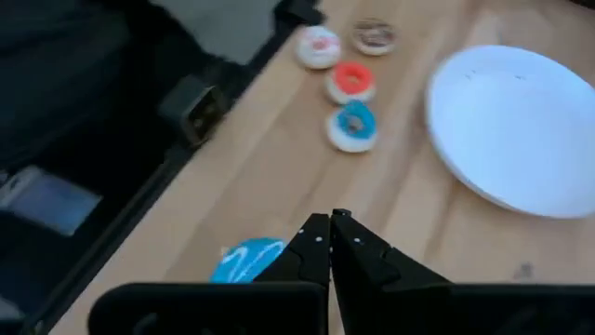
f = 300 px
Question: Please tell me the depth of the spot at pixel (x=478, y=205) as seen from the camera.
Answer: 0.274 m, roughly.

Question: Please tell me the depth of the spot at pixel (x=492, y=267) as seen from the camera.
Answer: 0.252 m, roughly.

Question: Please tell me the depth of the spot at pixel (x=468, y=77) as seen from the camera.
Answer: 0.319 m, roughly.

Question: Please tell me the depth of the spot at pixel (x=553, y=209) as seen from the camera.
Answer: 0.255 m, roughly.

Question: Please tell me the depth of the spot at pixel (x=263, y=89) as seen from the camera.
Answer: 0.315 m, roughly.

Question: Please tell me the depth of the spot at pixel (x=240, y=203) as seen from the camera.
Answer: 0.265 m, roughly.

